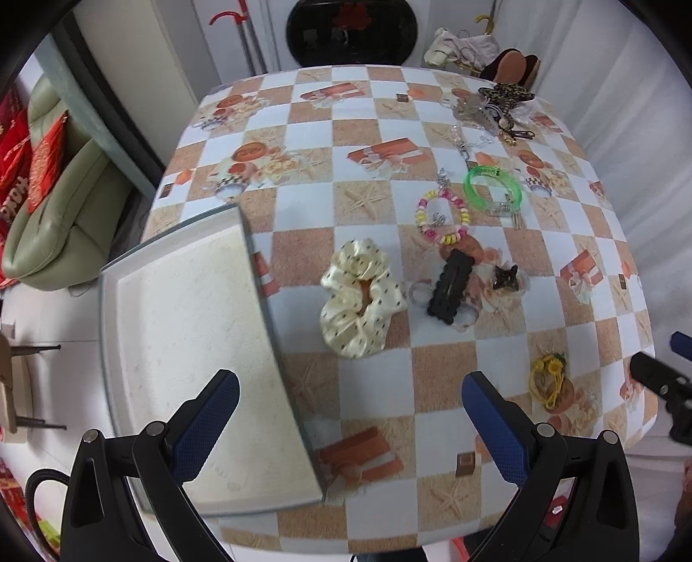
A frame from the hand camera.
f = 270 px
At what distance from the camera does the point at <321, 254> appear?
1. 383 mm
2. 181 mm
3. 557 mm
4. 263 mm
4. 263 mm
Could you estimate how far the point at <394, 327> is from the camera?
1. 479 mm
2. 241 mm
2. 241 mm
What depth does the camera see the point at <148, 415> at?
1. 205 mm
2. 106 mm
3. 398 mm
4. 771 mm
1. 205 mm
